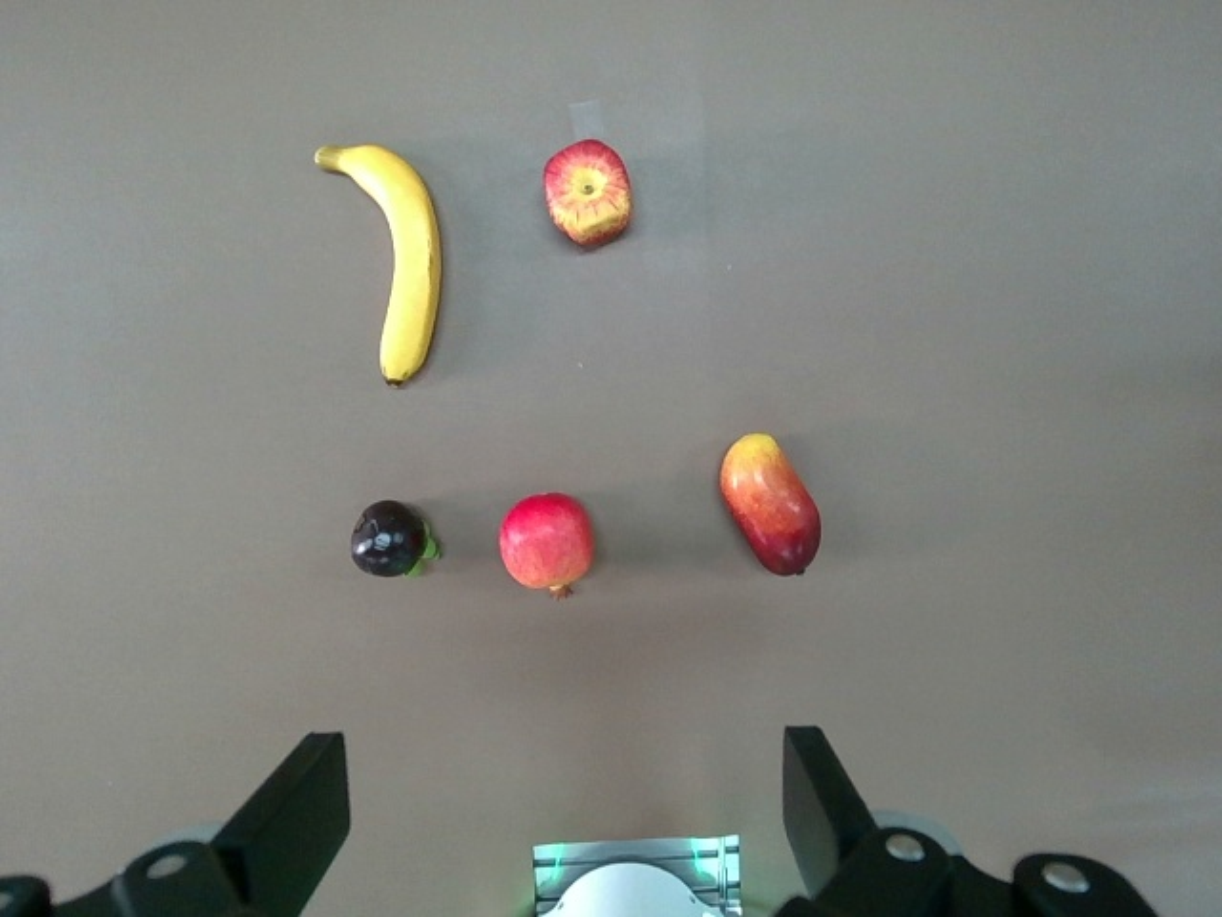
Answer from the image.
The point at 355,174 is 1.8 centimetres above the table.
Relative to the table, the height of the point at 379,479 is 0.0 centimetres.
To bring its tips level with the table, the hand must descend 47.1 centimetres.
